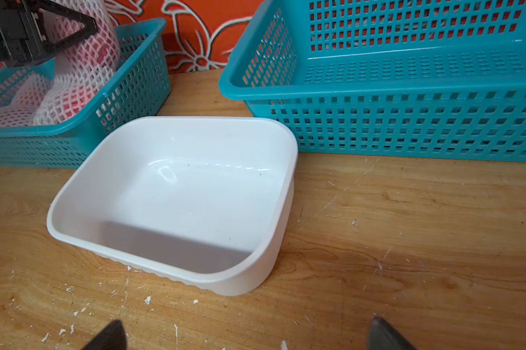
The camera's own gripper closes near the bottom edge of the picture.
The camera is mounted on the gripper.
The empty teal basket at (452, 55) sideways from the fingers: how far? My estimate is 27.4 cm to the right.
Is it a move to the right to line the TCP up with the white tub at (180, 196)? no
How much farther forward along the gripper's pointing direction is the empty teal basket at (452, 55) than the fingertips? About 33.3 cm along the axis.
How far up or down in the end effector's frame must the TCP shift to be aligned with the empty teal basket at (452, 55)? Move 6.8 cm up.
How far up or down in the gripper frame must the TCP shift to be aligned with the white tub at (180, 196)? The gripper should go 7.8 cm down.
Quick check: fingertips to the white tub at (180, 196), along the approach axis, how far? Around 22.7 cm to go.
